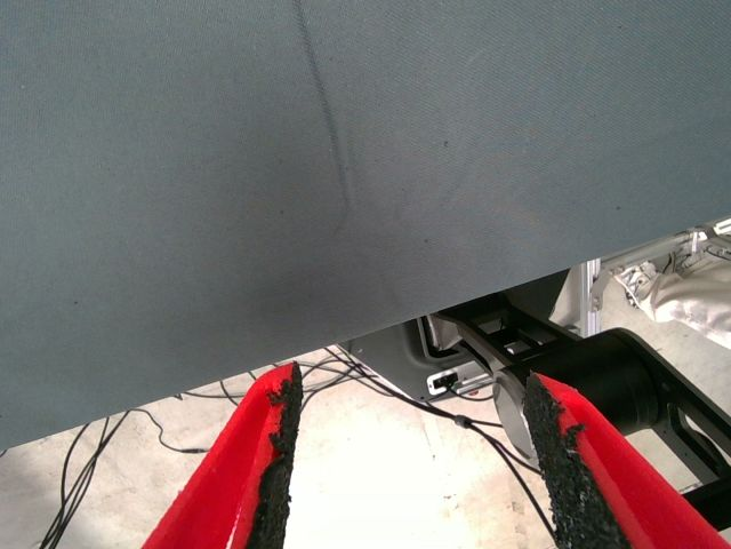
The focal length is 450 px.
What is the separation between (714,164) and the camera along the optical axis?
0.234m

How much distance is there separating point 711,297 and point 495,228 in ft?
5.080

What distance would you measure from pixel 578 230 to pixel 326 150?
0.139m

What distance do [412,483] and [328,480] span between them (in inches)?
13.85

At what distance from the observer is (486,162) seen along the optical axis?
0.666 ft

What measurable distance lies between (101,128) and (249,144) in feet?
0.173

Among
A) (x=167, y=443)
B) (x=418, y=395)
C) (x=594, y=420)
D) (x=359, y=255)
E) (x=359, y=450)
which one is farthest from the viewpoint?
(x=359, y=450)

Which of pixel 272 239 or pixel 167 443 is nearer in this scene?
pixel 272 239

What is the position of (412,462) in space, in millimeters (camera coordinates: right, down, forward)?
(153, 707, 1708)

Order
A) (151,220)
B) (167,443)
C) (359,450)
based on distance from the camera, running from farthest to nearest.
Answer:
1. (359,450)
2. (167,443)
3. (151,220)

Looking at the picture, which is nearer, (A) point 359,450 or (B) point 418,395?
(B) point 418,395

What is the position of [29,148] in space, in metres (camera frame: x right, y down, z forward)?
(-0.124, -0.047, 0.159)

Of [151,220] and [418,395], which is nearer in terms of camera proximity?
[151,220]

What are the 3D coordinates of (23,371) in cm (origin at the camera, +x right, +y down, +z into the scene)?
(-15.3, 4.0, 19.3)

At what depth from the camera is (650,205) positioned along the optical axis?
0.236m

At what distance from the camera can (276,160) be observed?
0.592ft

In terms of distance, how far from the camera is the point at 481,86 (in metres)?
0.187

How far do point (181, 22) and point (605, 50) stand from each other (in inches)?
6.88

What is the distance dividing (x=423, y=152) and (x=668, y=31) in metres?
0.124

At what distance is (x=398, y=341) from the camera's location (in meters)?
0.967

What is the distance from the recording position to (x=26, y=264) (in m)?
0.175

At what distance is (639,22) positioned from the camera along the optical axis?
0.630 ft

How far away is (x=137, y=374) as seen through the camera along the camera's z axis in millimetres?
206
